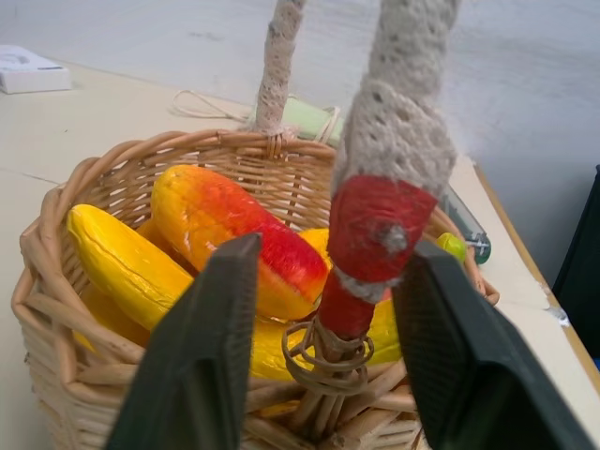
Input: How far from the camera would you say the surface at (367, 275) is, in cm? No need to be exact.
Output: about 7 cm
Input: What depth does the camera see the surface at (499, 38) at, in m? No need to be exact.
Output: about 0.63 m
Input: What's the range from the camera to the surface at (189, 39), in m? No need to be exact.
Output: about 0.66 m
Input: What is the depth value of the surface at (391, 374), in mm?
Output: about 101 mm
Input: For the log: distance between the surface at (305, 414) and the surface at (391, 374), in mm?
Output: about 26 mm
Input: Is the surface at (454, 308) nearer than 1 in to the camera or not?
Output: no
